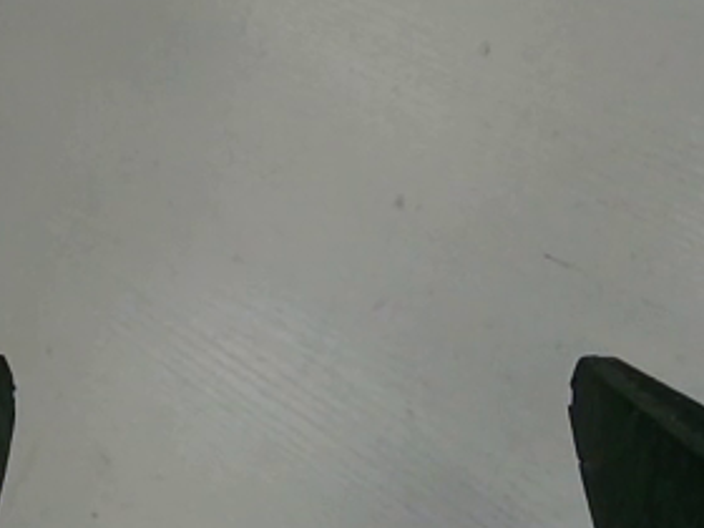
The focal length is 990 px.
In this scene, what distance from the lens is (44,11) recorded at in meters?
0.45

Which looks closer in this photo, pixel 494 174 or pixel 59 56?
pixel 494 174

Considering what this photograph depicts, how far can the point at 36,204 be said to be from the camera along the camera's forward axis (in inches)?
17.27

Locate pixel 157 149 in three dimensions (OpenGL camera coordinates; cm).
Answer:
(-8.3, 4.9, -41.6)

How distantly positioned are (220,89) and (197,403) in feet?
0.42

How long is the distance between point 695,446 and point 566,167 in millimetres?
252

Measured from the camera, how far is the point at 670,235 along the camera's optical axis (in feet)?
1.10

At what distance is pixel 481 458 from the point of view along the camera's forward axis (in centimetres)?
35.3

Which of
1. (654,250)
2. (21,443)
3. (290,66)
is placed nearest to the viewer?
(654,250)

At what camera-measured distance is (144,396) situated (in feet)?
1.34

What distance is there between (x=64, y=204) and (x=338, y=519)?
0.18 meters

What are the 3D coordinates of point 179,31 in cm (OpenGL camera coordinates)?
(-7.4, 9.9, -41.6)

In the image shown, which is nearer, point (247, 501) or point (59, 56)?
point (247, 501)

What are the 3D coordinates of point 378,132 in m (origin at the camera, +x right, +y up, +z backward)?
(0.010, 0.051, -0.378)

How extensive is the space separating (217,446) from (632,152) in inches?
7.60

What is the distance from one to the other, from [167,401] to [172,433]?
0.01 metres

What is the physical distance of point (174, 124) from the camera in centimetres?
41.4

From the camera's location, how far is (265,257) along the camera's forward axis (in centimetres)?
39.2

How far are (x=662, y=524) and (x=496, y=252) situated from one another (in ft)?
0.80

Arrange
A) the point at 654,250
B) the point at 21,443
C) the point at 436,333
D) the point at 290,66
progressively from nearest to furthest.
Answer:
1. the point at 654,250
2. the point at 436,333
3. the point at 290,66
4. the point at 21,443

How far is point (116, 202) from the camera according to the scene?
0.42 m

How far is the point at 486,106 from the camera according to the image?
36.2 centimetres

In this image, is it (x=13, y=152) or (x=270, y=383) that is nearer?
(x=270, y=383)
